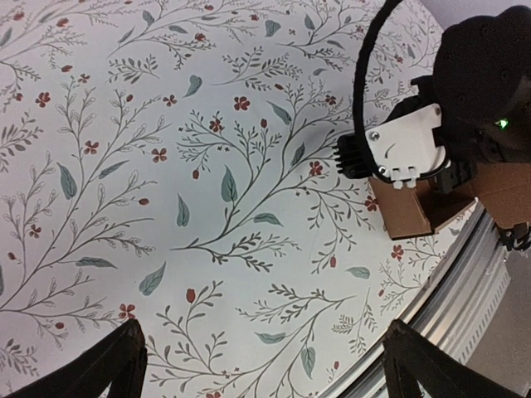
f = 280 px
**After going 20 cm forward, am I still short of the box at [417, 211]?
a: Yes
b: No**
b

**Distance, please: fingertips to the green light at [504, 122].
a: 5.7 cm
b: 14.3 cm
c: 3.6 cm
d: 9.0 cm**
b

**Could you work out how far sideways the hand has to go to line up with the box at [417, 211]?
a: 14.3 cm to the right
b: 14.3 cm to the left**
a

